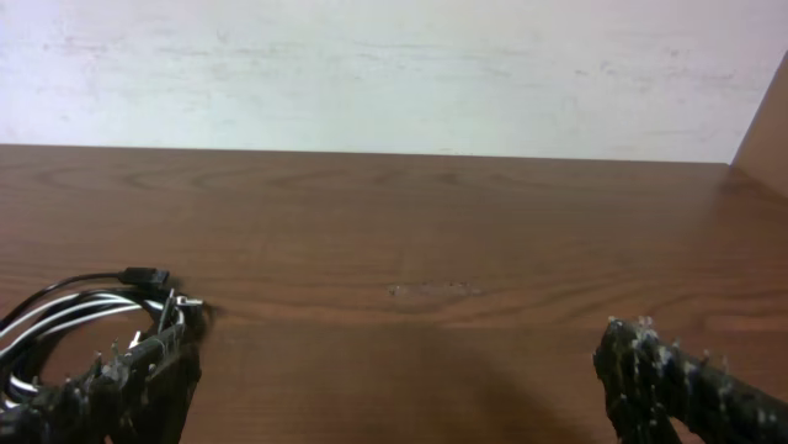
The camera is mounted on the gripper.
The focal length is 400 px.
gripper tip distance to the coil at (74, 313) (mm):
329
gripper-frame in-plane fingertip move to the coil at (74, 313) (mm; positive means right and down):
-248, 124
